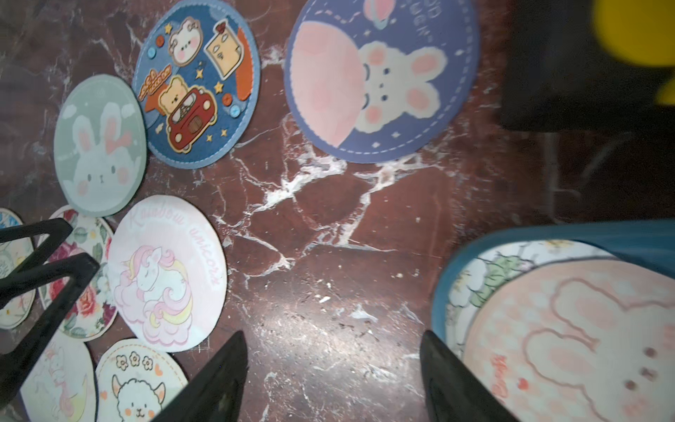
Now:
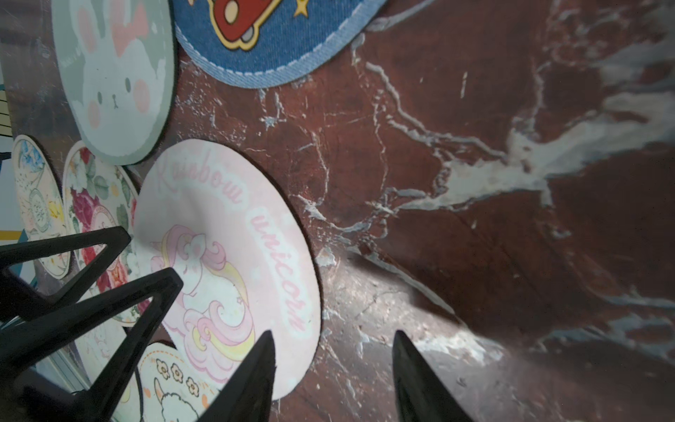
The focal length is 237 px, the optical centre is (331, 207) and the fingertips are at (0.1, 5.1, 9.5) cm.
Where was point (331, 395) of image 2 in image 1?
[236, 318]
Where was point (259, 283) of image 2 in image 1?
[194, 265]
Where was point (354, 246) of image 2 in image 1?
[238, 233]
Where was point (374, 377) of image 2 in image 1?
[253, 296]
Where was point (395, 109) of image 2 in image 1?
[247, 174]
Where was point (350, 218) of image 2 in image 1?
[235, 220]
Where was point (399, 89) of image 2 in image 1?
[247, 167]
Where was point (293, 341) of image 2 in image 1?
[213, 293]
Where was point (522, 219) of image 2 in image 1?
[290, 208]
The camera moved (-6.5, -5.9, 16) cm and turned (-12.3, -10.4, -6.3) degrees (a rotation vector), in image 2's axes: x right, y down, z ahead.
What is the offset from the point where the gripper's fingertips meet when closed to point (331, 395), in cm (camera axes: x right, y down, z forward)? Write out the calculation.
Same point in image 1: (236, 318)
Lens distortion: small
With the camera's turn undone = (236, 318) rotated by (12.3, 10.4, 6.3) degrees = (280, 249)
Disparity in y = 249 − 395 = -146 px
Pixels from centre = 249 − 207 = 42 px
Depth = (focal length × move down − pixels from centre × move ahead) ÷ disparity = (237 × (-5.9) − 42 × 16) ÷ (-146) = (-1398.3 − 672) ÷ (-146) = -2070.3 ÷ (-146) = 14.2 cm
Right of the camera ≈ 0.0 cm
Down from the camera ≈ 10.5 cm
Offset = (right, down, depth) − fingertips = (0.0, 10.5, 14.2) − (0.1, 5.1, 9.5) = (-0.1, 5.4, 4.7) cm
If I closed now, would that point be between the fingertips? no
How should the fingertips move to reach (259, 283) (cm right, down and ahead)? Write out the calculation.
Same point in image 1: (194, 265)
Lens distortion: small
With the camera's turn undone = (194, 265) rotated by (12.3, 10.4, 6.3) degrees = (246, 199)
Disparity in y = 199 − 283 = -84 px
Pixels from centre = 199 − 207 = -8 px
Depth = (focal length × move down − pixels from centre × move ahead) ÷ disparity = (237 × (-5.9) − (-8) × 16) ÷ (-84) = (-1398.3 − (-128)) ÷ (-84) = -1270.3 ÷ (-84) = 15.1 cm
Right of the camera ≈ -4.6 cm
Down from the camera ≈ 4.5 cm
Offset = (right, down, depth) − fingertips = (-4.6, 4.5, 15.1) − (0.1, 5.1, 9.5) = (-4.7, -0.6, 5.6) cm
If I closed now, would that point be between the fingertips? no
